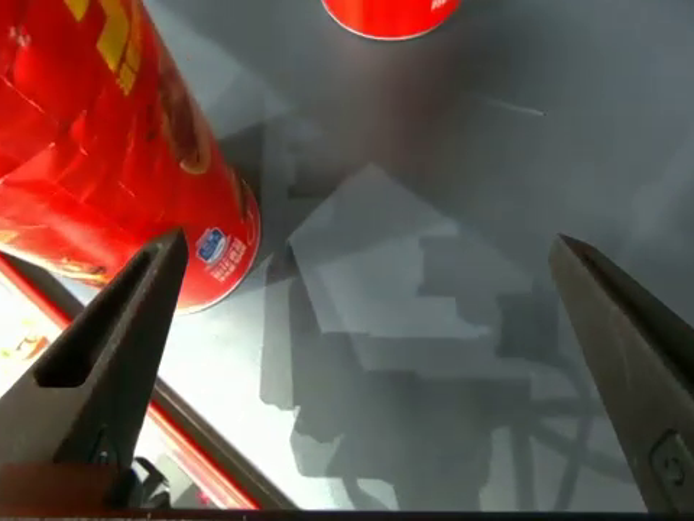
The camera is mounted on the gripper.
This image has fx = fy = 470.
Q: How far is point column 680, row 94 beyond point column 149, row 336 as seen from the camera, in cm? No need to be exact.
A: ~11cm.
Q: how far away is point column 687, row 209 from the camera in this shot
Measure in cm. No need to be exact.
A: ~20cm.
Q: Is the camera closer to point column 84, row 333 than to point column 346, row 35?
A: Yes.
